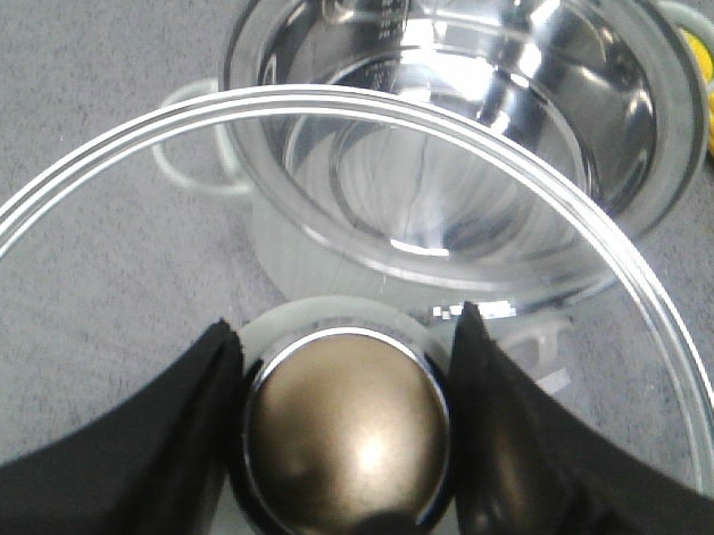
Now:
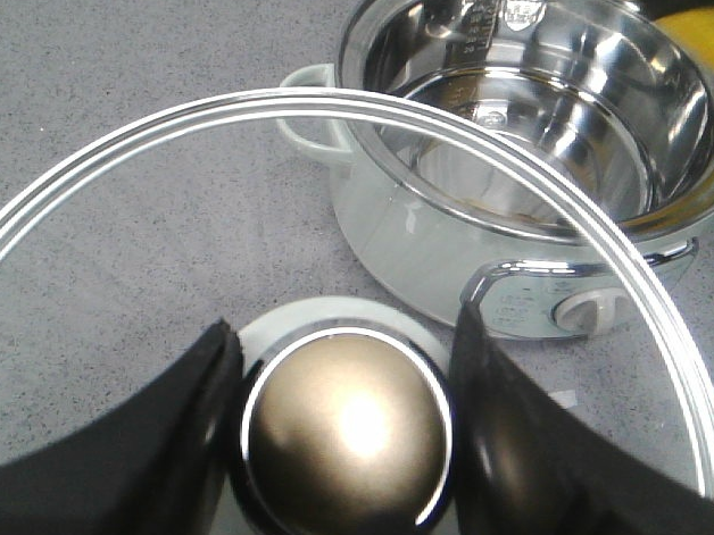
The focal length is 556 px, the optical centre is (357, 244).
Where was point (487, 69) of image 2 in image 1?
[403, 55]
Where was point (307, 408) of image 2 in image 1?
moved
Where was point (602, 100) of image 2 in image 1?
[536, 85]
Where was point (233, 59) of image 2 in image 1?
[122, 53]
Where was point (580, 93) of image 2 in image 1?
[512, 76]
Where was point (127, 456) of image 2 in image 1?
on the gripper
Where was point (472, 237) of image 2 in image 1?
[393, 285]
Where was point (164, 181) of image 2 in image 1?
[50, 210]
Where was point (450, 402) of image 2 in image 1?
moved
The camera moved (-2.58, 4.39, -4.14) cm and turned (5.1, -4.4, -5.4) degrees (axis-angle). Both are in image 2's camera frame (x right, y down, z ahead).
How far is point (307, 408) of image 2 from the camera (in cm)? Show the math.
Match in image 1: it moved, so can't triangulate
Estimated depth ≈ 10.1 cm
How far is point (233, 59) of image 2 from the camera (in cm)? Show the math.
Match in image 1: (122, 53)
Lens distortion: small
Without the rotation = (122, 53) rotated by (-5.1, 4.4, 5.4) degrees = (192, 93)
Disparity in x = 192 − 233 = -41 px
Pixels from centre = 192 − 357 = -165 px
Depth = (focal length × move right − pixels from centre × move ahead) ÷ disparity = (556 × (-2.58) − (-165) × (-4.14)) ÷ (-41) = (-1434.48 − 683.1) ÷ (-41) = -2117.58 ÷ (-41) = 51.6 cm
